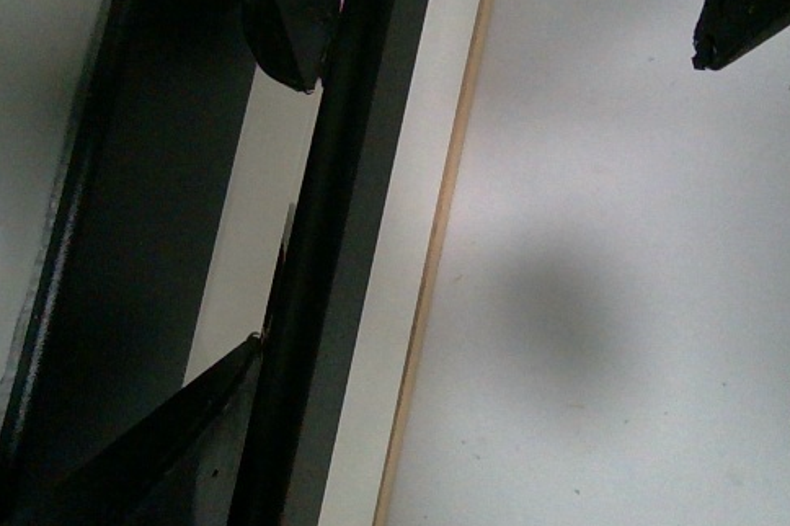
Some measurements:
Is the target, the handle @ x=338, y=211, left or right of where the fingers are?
Left.
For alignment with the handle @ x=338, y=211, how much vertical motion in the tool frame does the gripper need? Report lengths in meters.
Up 0.025 m.
